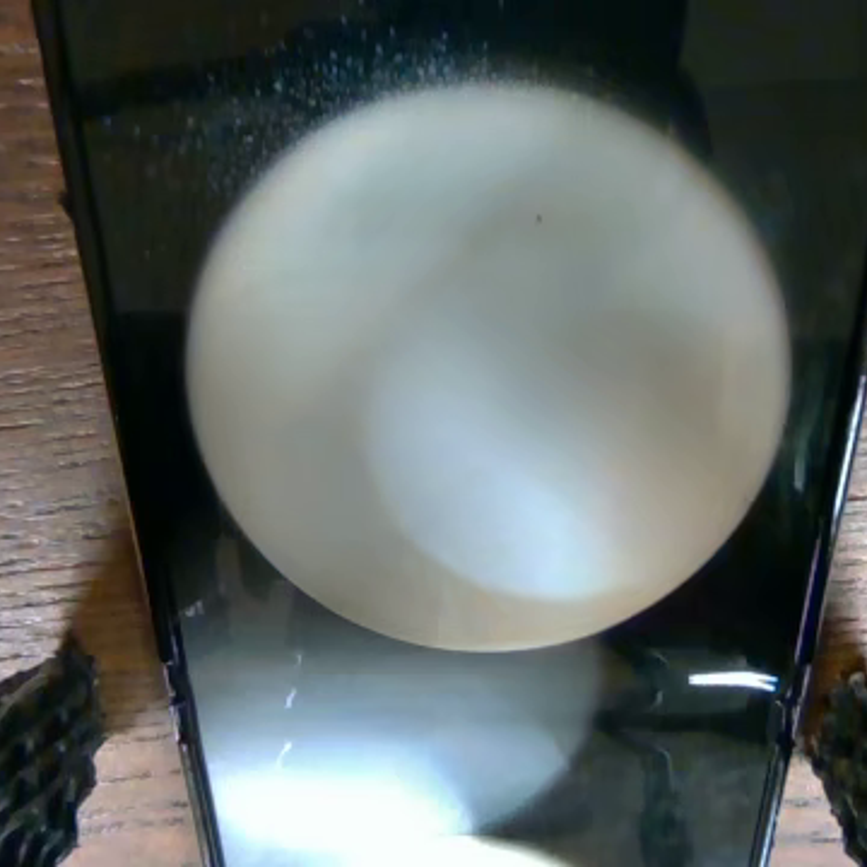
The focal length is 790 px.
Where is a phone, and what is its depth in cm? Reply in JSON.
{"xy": [586, 755], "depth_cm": 9.9}
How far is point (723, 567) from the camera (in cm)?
8.9
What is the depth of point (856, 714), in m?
0.09
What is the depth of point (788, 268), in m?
0.08
